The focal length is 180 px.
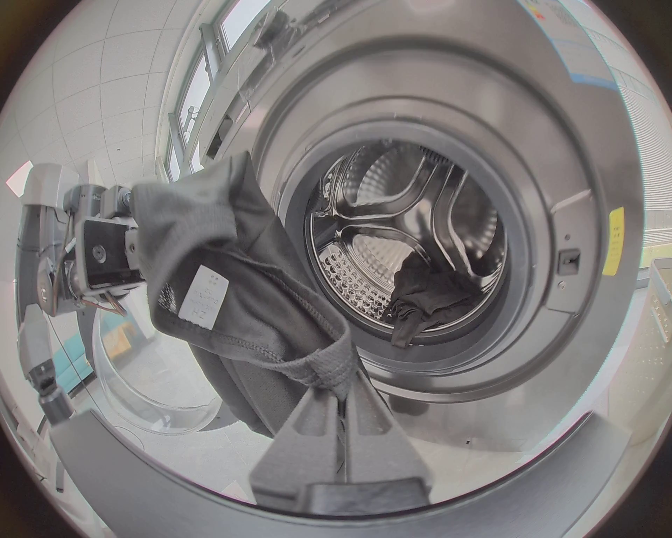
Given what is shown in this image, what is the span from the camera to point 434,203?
0.358 metres

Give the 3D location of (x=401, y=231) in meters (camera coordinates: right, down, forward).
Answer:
(0.163, -0.094, 0.438)

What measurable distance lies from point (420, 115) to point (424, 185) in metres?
0.289

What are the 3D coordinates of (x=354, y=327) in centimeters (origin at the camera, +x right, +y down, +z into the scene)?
(3.4, 11.0, 33.2)

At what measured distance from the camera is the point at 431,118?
10.4cm

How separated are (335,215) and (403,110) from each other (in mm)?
436

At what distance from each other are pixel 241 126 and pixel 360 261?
46.4cm

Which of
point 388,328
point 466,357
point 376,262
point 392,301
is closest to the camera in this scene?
point 466,357

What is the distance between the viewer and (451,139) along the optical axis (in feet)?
0.335

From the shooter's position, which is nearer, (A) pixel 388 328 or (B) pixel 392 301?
(A) pixel 388 328

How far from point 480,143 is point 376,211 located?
36.8 centimetres

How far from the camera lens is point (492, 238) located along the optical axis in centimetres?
34.4

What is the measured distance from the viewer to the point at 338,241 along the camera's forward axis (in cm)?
56.9

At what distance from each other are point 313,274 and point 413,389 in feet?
0.891

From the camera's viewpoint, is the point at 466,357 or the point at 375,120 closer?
the point at 375,120

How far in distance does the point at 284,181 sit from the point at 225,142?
154 millimetres

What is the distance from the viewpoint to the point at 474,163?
101 millimetres

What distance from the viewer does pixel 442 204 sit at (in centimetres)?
35.0

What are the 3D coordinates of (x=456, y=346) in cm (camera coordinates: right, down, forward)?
(16.0, 10.4, 20.4)

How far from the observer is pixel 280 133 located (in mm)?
184

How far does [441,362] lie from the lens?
0.662ft

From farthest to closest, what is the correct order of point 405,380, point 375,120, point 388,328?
point 388,328
point 405,380
point 375,120

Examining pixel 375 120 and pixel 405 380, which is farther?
pixel 405 380
